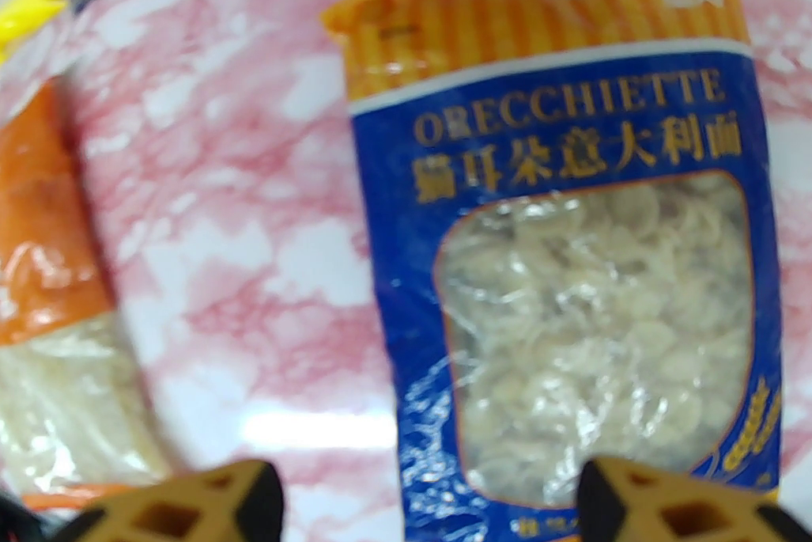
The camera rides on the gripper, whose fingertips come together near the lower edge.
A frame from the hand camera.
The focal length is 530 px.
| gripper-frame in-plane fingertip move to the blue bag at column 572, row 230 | 1.9 in to the right / 0.1 in up |
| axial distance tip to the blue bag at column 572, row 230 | 4.0 in |
